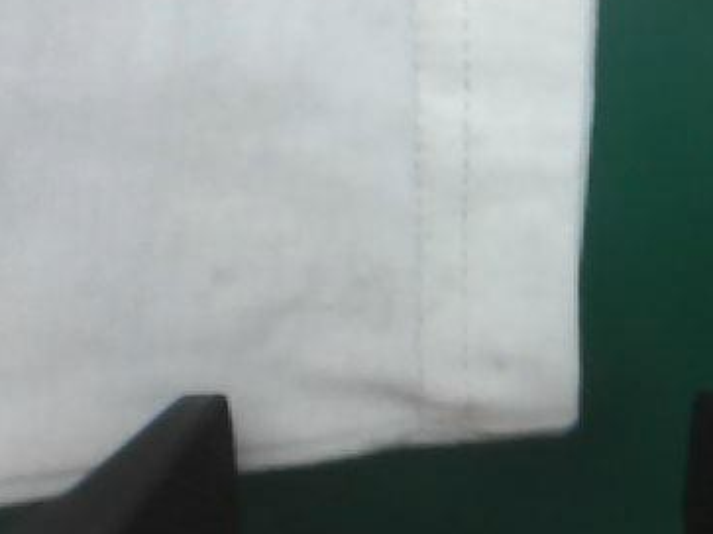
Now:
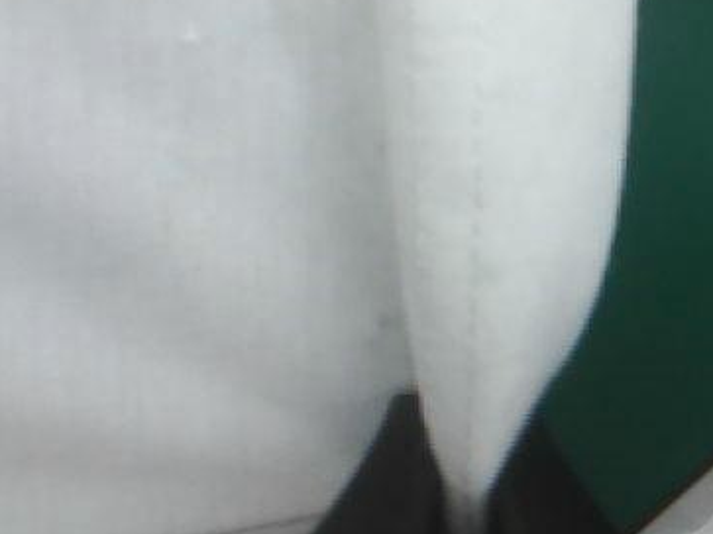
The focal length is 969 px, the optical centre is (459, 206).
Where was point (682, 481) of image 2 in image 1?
out of view
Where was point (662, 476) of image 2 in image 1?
out of view
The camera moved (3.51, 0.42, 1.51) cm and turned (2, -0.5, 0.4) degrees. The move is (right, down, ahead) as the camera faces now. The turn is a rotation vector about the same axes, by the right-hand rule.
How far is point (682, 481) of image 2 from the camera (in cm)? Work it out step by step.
Match in image 1: out of view, so can't triangulate
Depth ~ 14.2 cm
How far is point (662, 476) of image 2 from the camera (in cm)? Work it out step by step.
Match in image 1: out of view, so can't triangulate
Depth ~ 14.1 cm
